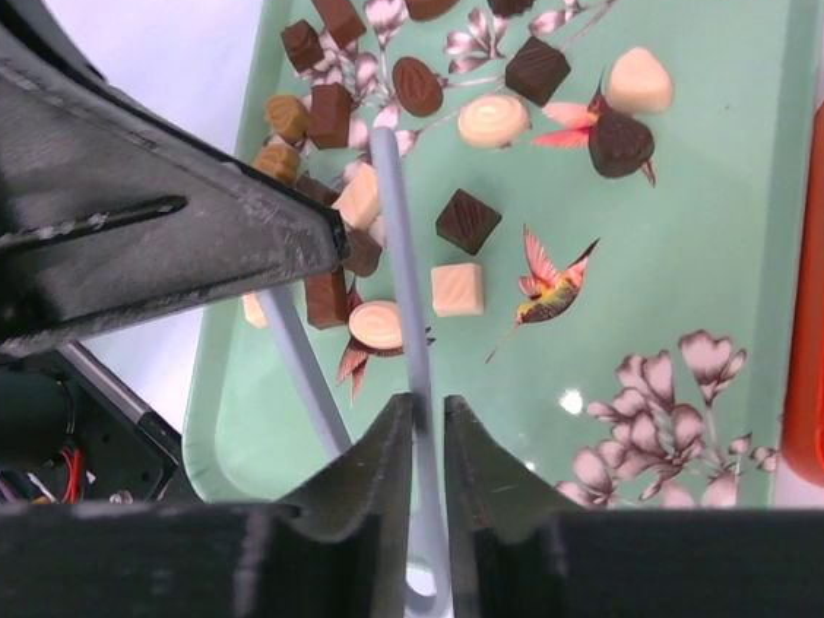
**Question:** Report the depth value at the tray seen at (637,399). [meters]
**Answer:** The depth is 0.277 m.

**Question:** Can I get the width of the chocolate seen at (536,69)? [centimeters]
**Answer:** Something like 2.8 cm.

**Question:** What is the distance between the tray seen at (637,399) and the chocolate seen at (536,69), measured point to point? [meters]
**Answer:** That's roughly 0.178 m.

